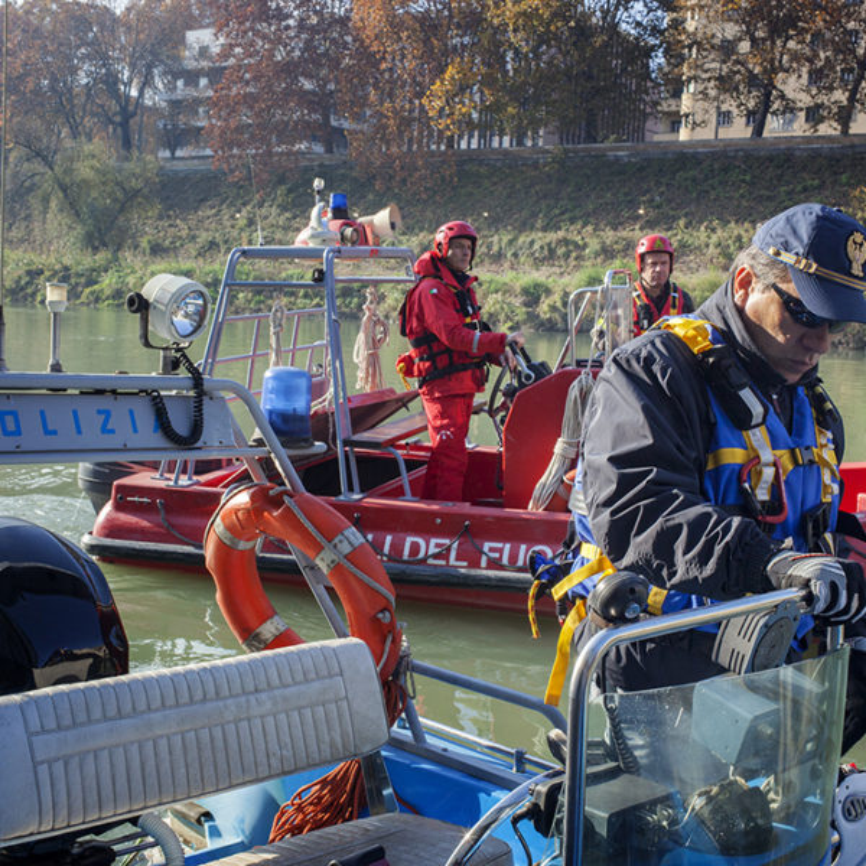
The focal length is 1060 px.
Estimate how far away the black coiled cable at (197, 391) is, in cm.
251.8
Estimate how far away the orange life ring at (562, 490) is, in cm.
632.6
